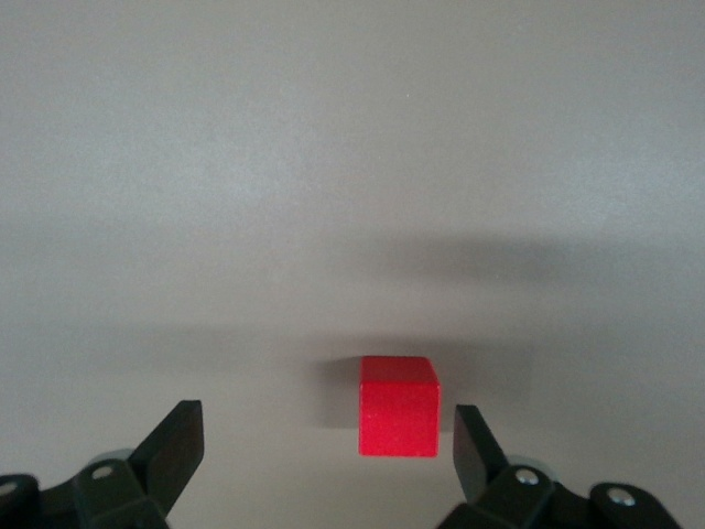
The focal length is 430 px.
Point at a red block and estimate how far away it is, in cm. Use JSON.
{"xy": [400, 388], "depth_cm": 26.1}
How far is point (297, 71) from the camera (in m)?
0.285
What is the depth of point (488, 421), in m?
0.312
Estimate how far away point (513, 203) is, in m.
0.291
